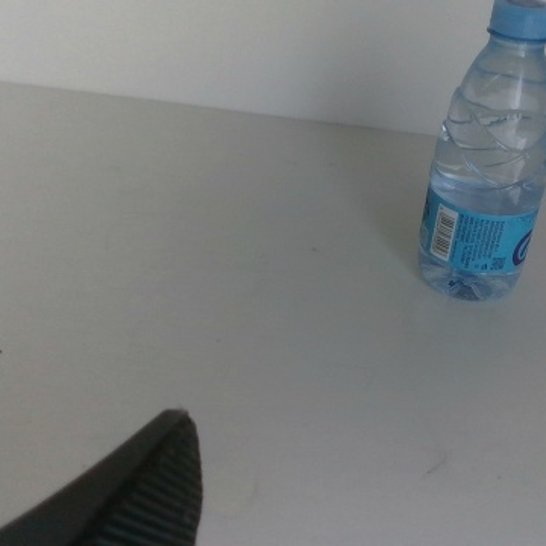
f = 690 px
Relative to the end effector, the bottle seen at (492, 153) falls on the right.
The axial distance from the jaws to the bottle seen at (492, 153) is 10.4 inches.
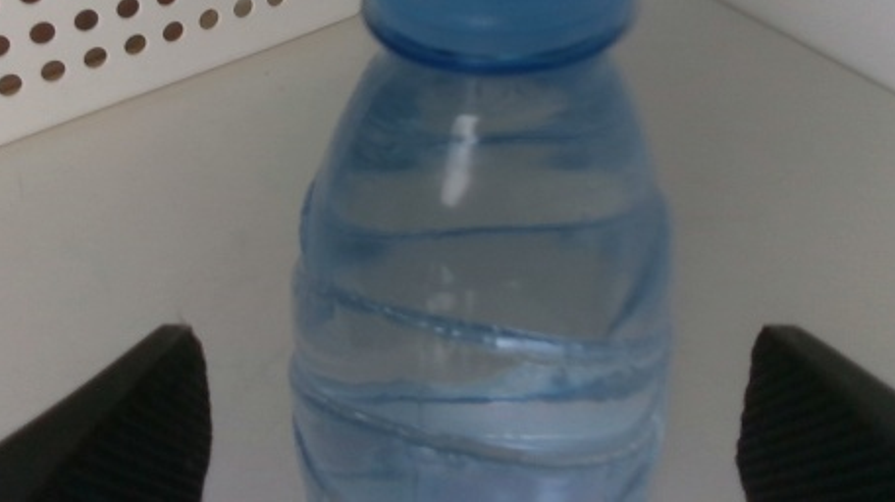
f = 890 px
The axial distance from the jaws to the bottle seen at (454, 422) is 4.3 inches.
